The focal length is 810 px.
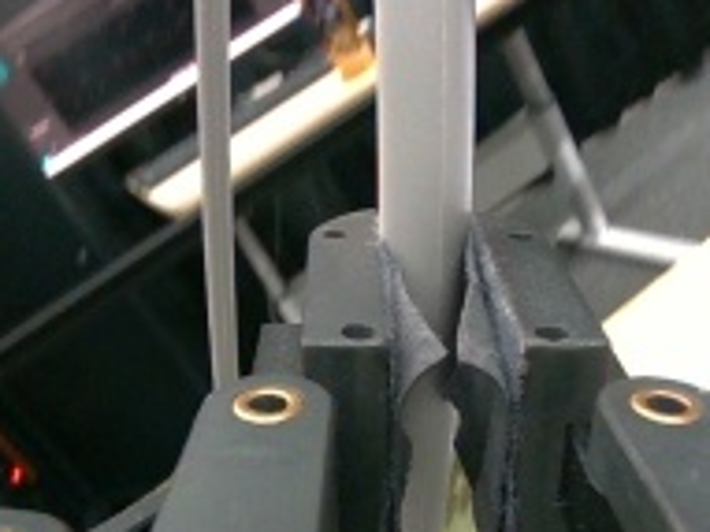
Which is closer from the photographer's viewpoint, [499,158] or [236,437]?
[236,437]

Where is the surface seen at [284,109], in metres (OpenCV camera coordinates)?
(-0.132, -0.292, 1.544)

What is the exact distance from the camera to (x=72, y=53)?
5.603 ft

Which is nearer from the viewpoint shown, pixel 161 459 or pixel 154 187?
pixel 154 187

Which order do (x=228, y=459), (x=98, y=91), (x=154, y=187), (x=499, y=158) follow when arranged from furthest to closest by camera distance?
(x=499, y=158)
(x=98, y=91)
(x=154, y=187)
(x=228, y=459)

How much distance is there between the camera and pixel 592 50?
8.160 ft

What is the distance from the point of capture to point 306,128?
125.5 centimetres

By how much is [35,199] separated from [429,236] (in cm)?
190.7

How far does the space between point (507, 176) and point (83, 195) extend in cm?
104.4

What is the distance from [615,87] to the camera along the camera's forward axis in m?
2.548

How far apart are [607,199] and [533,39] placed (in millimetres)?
548

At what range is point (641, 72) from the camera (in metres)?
2.572

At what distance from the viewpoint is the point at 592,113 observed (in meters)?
2.540

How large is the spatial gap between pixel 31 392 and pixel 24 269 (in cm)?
29.8

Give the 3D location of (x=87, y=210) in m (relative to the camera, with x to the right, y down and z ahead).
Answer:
(-0.617, -0.127, 1.884)

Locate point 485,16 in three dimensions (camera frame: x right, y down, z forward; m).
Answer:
(0.202, -0.385, 1.274)

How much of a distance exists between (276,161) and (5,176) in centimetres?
91.4

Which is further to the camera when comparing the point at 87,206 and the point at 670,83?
the point at 670,83

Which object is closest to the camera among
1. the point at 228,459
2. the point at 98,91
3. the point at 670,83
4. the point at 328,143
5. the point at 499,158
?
the point at 228,459

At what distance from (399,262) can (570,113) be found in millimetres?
2540

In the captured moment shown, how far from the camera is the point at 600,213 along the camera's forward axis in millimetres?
2050

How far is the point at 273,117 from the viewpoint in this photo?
153.2cm

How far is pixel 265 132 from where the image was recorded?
1.447 m
